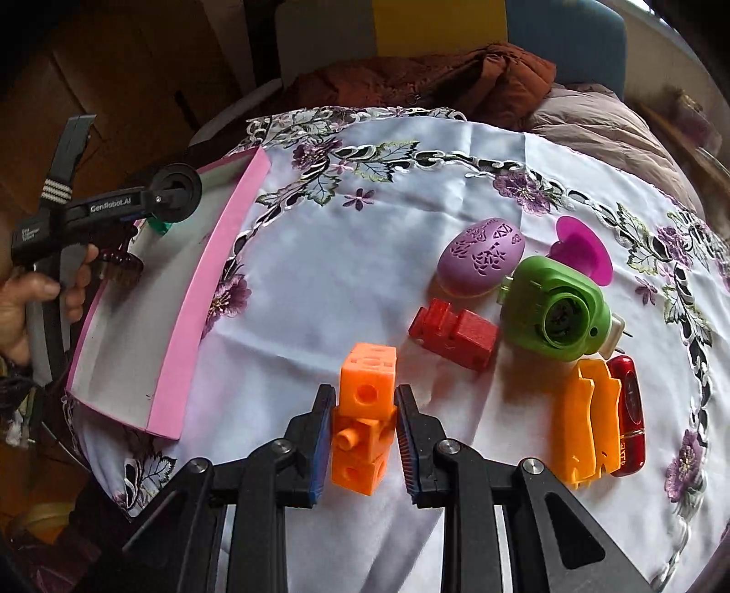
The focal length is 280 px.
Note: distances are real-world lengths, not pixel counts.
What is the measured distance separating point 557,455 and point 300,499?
13.7 cm

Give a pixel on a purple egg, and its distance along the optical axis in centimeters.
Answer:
(481,262), 15.1 centimeters

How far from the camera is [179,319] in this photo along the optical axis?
15.6cm

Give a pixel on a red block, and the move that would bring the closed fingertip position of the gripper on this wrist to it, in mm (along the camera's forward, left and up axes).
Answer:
(453,332), offset (1, -43, 30)

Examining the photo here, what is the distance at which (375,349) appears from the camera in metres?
0.12

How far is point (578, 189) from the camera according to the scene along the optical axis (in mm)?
201

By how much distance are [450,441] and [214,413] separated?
146 millimetres

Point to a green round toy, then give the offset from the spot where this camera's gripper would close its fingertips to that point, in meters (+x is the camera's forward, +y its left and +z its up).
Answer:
[556,314], offset (-0.012, -0.096, 0.039)

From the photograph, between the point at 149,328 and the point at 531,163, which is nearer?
the point at 149,328

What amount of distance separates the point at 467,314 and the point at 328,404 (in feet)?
0.26

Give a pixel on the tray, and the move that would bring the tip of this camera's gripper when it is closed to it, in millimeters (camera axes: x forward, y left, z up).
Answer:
[199,277], offset (48, 120, 67)

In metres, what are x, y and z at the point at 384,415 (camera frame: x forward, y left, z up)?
(0.102, -0.008, -0.037)

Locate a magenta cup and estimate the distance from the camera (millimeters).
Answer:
[582, 251], 135 millimeters

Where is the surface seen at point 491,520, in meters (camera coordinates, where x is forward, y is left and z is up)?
(0.047, -0.029, -0.046)

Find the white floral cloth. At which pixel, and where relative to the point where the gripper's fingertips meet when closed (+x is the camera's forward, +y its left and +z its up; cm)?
[319,283], offset (6.1, 3.1, 6.1)

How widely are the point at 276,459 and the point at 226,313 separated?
146 millimetres

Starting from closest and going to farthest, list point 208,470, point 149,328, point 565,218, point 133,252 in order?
point 208,470 → point 565,218 → point 149,328 → point 133,252

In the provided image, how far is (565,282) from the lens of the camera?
0.11 metres

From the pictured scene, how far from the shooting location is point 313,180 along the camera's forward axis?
0.25 m

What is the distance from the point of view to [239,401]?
0.516 feet

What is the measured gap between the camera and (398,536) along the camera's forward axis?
0.361 feet

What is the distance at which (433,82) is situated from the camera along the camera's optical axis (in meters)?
0.40

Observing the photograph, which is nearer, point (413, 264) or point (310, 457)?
point (310, 457)
